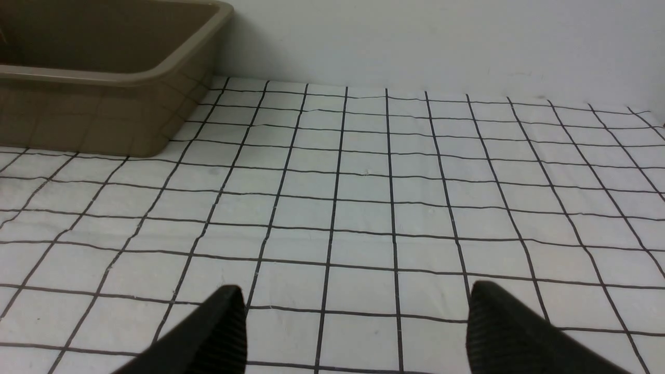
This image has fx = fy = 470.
In this photo, of the surface at (410, 310) and the surface at (28, 54), the one closer to the camera is the surface at (410, 310).
The image puts the surface at (359, 93) at a depth of 563 millimeters.
The z-distance from the camera to the surface at (98, 63) is 565 millimeters.
The surface at (167, 130) appears at a camera distance of 438 millimeters.
The distance between the lens and the surface at (237, 142) is 462 millimeters.
The vector from the surface at (410, 310) to the surface at (167, 130) has a length of 282 millimeters.
In this image, the depth of the surface at (44, 163) is roughly 418 millimeters.
